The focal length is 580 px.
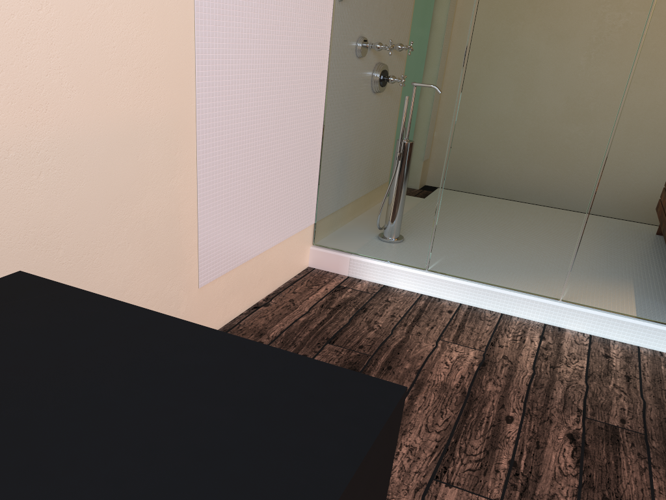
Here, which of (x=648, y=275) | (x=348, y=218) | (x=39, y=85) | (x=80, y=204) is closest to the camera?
(x=39, y=85)

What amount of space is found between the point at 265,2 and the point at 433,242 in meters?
1.39

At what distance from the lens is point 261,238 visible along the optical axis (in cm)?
269

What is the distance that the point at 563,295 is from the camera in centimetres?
280

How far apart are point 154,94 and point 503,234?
176cm

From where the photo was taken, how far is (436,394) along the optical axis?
2.24m

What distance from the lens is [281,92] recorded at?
2.52 metres

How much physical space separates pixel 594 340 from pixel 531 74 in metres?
1.27

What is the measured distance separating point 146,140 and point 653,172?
6.72 feet

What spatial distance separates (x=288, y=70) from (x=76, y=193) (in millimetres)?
1242

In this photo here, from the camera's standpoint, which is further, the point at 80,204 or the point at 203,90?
the point at 203,90

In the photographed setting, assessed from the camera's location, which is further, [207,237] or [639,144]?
[639,144]

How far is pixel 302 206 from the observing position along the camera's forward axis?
3015mm

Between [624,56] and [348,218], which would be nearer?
[624,56]

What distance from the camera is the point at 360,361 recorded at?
2.41 meters

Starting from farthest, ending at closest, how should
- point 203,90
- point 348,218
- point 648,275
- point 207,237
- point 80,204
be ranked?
point 348,218 → point 648,275 → point 207,237 → point 203,90 → point 80,204

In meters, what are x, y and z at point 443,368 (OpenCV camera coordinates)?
(0.46, 0.40, 2.41)

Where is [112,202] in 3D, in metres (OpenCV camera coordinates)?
(-0.67, -0.21, 1.76)

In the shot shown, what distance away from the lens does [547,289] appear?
283cm

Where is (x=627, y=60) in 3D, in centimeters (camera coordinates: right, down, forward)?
(120, -86, 235)

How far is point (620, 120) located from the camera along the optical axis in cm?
243

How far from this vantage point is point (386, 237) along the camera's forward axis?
3.07 meters

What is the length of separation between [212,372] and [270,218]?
1.91m
